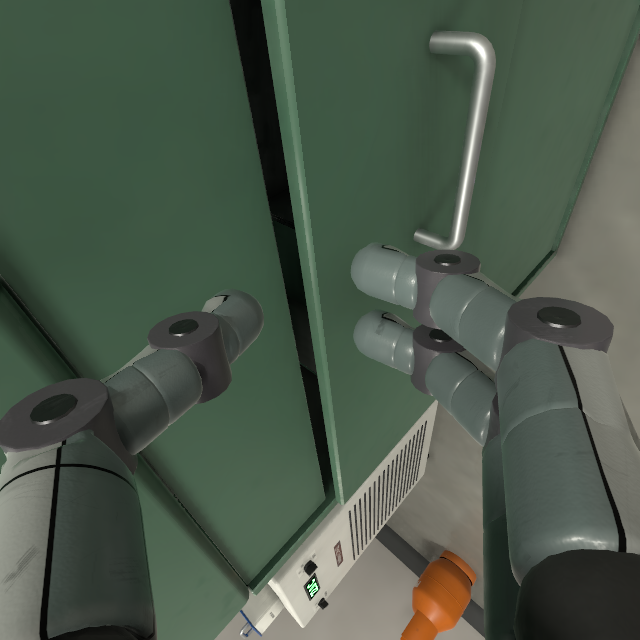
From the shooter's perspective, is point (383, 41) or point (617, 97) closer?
point (383, 41)

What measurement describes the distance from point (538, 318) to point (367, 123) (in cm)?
20.4

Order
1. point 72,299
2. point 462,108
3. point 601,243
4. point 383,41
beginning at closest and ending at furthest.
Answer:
point 72,299, point 383,41, point 462,108, point 601,243

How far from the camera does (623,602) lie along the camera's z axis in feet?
0.115

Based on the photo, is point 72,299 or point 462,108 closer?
point 72,299

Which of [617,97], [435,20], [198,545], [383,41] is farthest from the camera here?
[617,97]

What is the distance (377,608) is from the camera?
2.480m

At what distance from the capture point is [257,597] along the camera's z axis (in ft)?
4.488

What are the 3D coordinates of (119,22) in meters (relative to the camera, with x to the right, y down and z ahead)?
(-0.077, -0.114, 0.153)

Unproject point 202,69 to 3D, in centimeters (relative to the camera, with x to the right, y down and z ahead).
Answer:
(-5.4, -11.5, 18.3)

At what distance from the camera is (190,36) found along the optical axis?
0.174 meters

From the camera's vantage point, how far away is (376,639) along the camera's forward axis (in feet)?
7.783

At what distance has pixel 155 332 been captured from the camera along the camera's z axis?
10.3 cm

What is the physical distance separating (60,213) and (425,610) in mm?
2567

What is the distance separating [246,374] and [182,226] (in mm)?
131

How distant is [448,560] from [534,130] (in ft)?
7.912

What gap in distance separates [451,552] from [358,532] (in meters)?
1.188

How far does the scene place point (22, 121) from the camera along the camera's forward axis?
0.477 ft

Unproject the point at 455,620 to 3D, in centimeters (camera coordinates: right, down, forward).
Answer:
(70.4, 156.1, 208.1)

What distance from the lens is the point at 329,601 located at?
2.529 metres

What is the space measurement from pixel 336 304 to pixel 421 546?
109.52 inches

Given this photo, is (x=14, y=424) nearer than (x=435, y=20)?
Yes

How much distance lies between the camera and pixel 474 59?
0.238 meters
